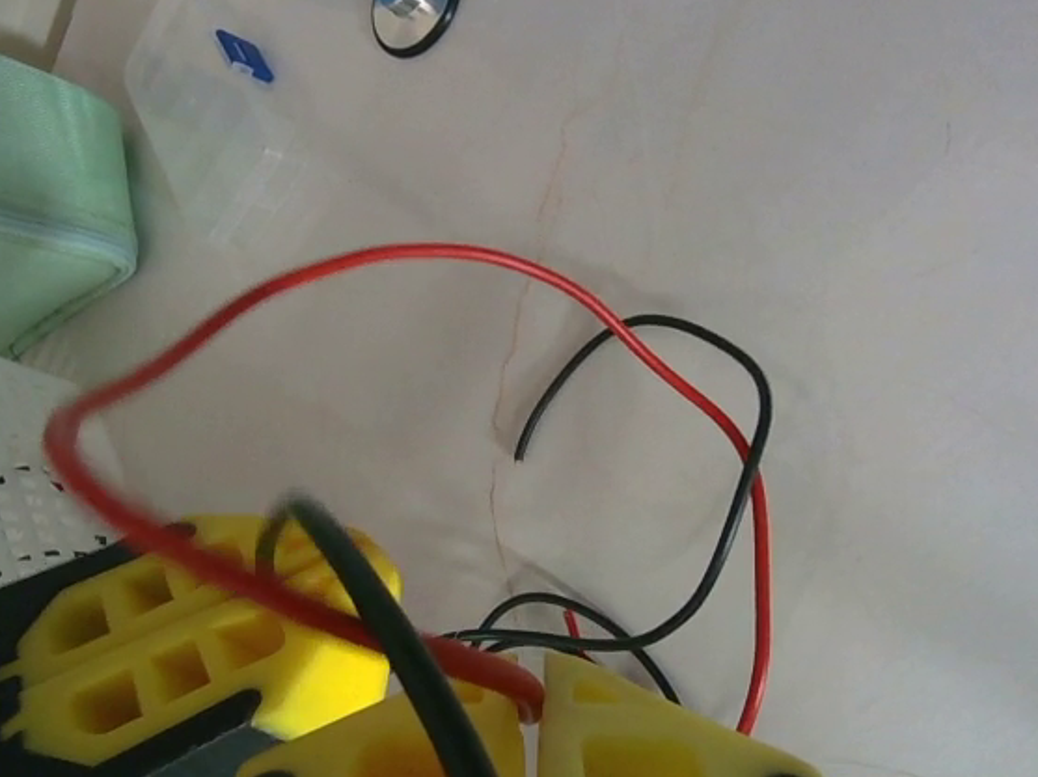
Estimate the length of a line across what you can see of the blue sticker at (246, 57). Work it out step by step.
Actual span ~ 2.7 cm
Edge pixels: (216, 41), (270, 70)
Span in the image = sqrt((270 - 216)**2 + (70 - 41)**2) = 61 px
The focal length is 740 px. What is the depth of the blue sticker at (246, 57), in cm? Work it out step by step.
Depth = focal length * actual span / span in the image = 740 * 2.7 / 61 = 32.8 cm
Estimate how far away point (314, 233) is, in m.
0.32
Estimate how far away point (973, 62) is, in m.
0.17
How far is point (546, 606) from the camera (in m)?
0.24
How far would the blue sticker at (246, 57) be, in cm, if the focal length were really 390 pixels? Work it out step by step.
Depth = focal length * actual span / span in the image = 390 * 2.7 / 61 = 17.3 cm
